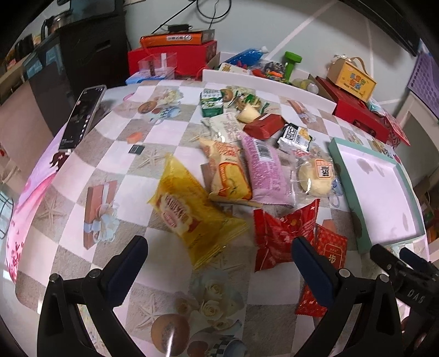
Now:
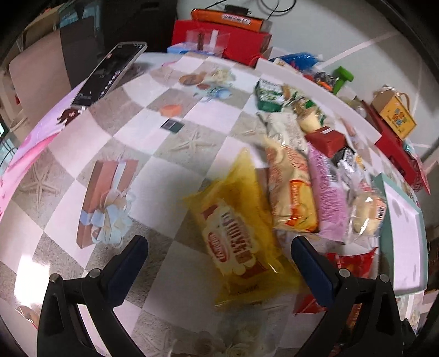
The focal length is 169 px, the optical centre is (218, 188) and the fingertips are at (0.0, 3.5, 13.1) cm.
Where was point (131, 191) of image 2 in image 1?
[115, 202]
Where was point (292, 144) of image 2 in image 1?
[230, 137]
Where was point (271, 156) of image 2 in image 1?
[208, 152]
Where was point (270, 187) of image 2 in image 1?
[212, 174]
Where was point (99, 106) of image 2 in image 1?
[81, 147]
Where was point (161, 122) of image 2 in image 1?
[128, 149]
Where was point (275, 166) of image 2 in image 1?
[211, 158]
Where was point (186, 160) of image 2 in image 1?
[149, 172]
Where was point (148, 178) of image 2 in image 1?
[125, 190]
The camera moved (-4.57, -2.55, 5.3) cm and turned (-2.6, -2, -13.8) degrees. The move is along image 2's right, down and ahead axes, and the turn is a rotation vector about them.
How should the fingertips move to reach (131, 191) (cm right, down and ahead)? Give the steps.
Same point in image 1: (115, 202)
Lens distortion: too large to triangulate
Depth ~ 14.2 cm
Right of the camera ~ -8.1 cm
Down from the camera ~ 0.3 cm
From the fingertips = (right, down, depth) - fingertips = (-8.1, 0.3, 14.2) - (0.0, 3.5, 13.1) = (-8.1, -3.2, 1.1) cm
Between the fingers? no
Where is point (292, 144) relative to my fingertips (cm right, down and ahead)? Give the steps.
Same point in image 1: (230, 137)
Lens distortion: too large to triangulate
Depth ~ 19.3 cm
Right of the camera ~ 9.3 cm
Down from the camera ~ -5.6 cm
From the fingertips = (right, down, depth) - fingertips = (9.3, -5.6, 19.3) - (0.0, 3.5, 13.1) = (9.3, -9.1, 6.2) cm
Between the fingers? no
